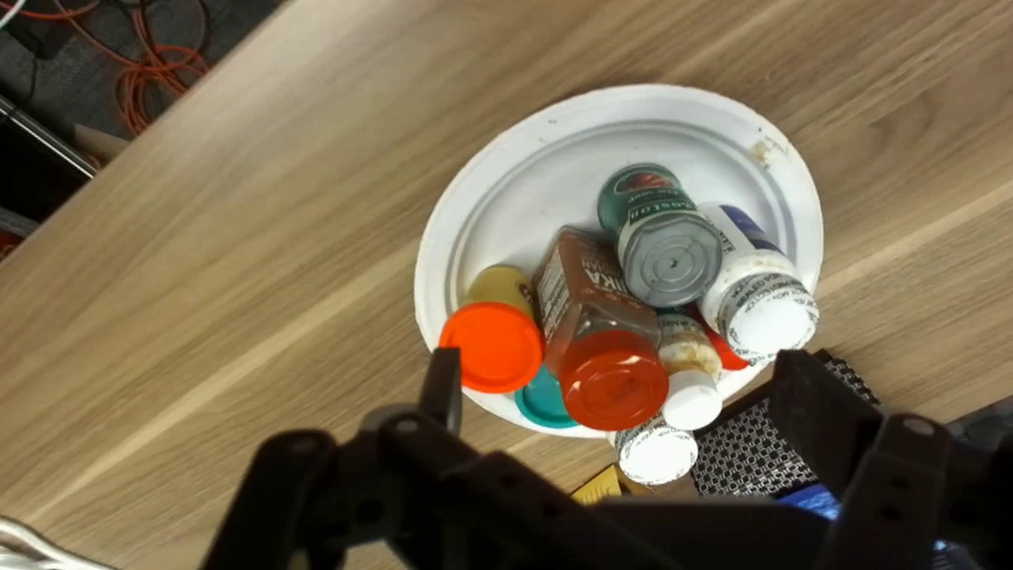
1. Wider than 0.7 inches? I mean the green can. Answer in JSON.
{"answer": true}
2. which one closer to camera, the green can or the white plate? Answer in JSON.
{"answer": "green can"}
